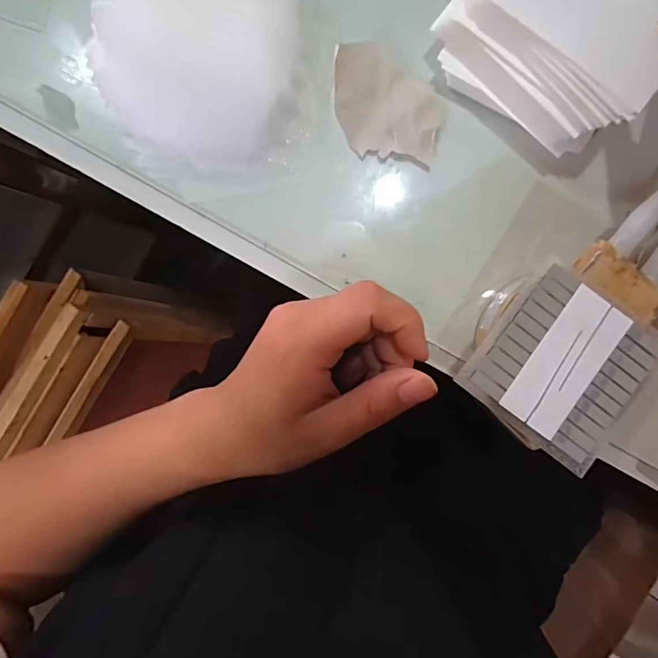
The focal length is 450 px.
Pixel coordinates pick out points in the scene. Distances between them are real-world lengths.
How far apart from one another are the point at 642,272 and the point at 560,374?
7.8 cm

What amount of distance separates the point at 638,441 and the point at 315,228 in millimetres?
260

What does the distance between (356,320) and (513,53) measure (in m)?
0.171

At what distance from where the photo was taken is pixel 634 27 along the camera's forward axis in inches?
7.85

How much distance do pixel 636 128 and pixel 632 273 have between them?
11.3 cm

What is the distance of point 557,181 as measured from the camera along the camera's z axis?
0.270m

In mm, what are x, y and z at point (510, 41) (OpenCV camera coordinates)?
(97, -153, 215)

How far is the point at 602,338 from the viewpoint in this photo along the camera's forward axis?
0.740ft

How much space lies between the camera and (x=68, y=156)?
0.974 ft

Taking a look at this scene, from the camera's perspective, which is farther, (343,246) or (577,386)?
(343,246)

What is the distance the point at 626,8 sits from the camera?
0.652ft

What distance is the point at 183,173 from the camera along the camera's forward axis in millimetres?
288

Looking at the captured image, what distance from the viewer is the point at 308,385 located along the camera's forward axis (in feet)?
0.663

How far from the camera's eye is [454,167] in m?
0.274

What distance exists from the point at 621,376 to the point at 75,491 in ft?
0.972

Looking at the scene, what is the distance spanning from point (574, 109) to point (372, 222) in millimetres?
132

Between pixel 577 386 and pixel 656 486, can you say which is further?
pixel 656 486

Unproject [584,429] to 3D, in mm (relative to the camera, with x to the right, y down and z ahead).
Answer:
(142, 54, 230)

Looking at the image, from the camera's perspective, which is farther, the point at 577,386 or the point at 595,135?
the point at 595,135

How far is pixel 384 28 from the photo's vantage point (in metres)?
0.271

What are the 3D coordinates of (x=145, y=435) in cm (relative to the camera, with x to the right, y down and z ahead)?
(-9.2, 5.4, 25.7)
